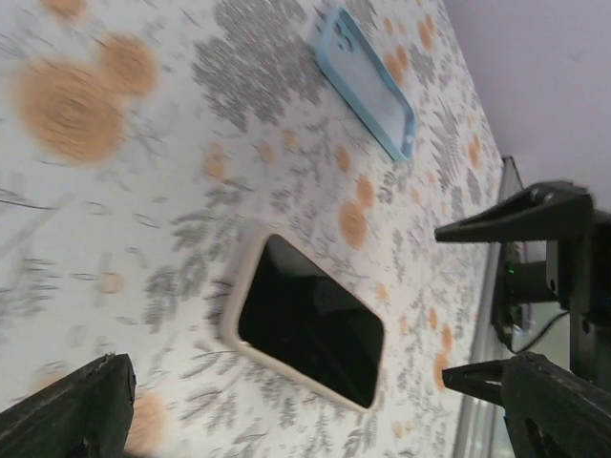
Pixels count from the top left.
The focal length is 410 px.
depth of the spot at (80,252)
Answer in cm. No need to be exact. ~18 cm
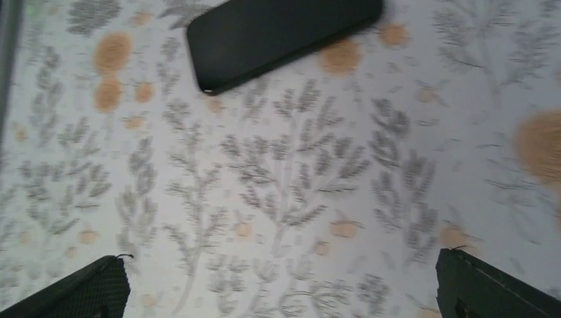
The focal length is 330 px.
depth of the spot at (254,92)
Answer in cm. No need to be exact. ~24 cm
